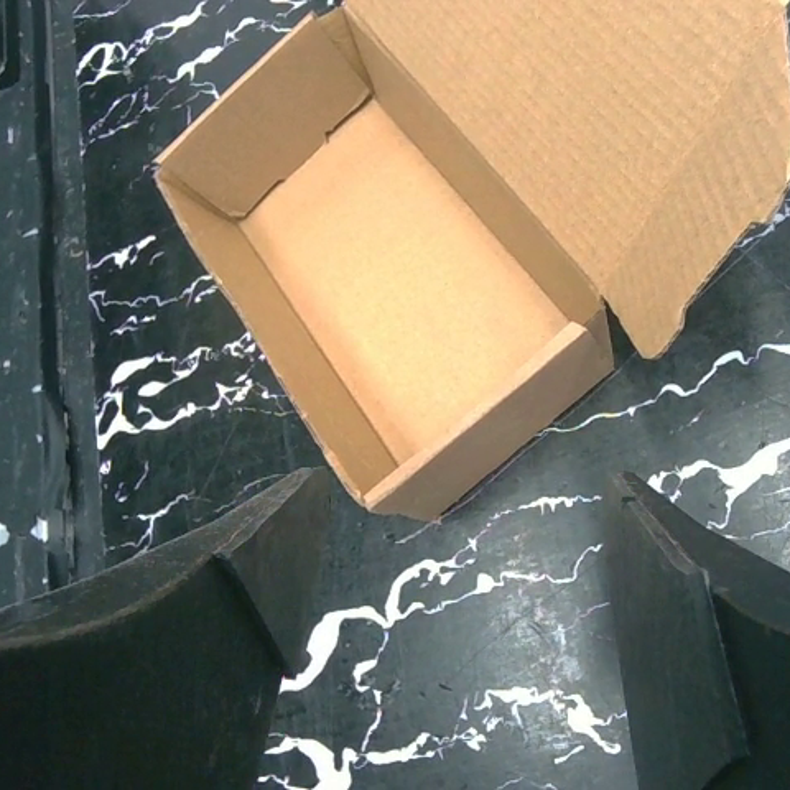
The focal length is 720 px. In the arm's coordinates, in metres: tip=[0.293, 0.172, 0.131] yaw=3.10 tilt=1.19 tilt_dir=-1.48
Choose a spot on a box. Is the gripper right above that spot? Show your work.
Box: pixel (478, 165)
Where the gripper would land: (573, 539)
Gap right in the picture ≈ -0.019 m
Gap up in the picture ≈ 0.126 m
Picture right, in the arm's axes = (cos(yaw), sin(yaw)) = (cos(3.10), sin(3.10)) = (-0.999, 0.042)
Picture up, in the arm's axes = (-sin(yaw), cos(yaw)) = (-0.042, -0.999)
Move = gap right × picture right + gap up × picture up = -0.019 × (-0.999, 0.042) + 0.126 × (-0.042, -0.999) = (0.014, -0.127) m
Target = tip + move = (0.293, 0.172) + (0.014, -0.127) = (0.307, 0.045) m
Length of the move = √(0.014² + (-0.127)²) = 0.128 m
Lined up (within 0.02 m)? 0.128 ≥ 0.02, so no
